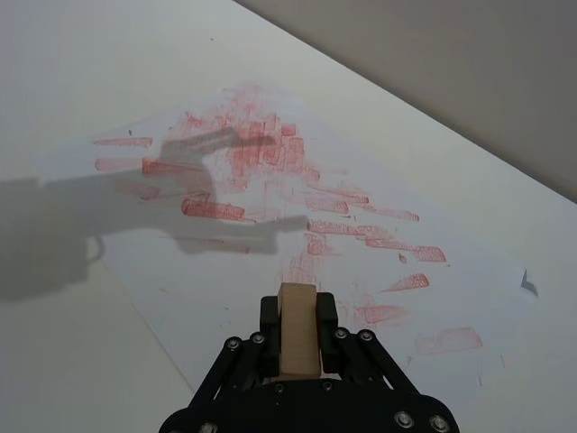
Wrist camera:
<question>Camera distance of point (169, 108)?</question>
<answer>0.315 m</answer>
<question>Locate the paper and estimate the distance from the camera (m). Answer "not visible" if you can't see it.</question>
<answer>(224, 257), 0.246 m</answer>
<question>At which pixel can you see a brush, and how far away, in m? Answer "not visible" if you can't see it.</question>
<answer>not visible</answer>
